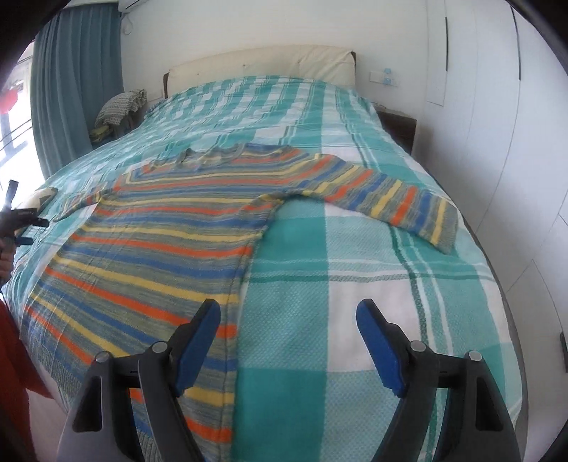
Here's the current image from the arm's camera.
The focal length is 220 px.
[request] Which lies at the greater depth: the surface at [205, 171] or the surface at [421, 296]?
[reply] The surface at [205, 171]
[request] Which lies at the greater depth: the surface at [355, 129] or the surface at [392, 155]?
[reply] The surface at [355, 129]
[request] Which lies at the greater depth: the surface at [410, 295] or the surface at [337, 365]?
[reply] The surface at [410, 295]
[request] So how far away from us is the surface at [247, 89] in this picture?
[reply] 46.5 inches
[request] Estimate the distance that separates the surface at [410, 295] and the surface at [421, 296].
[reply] 0.4 inches
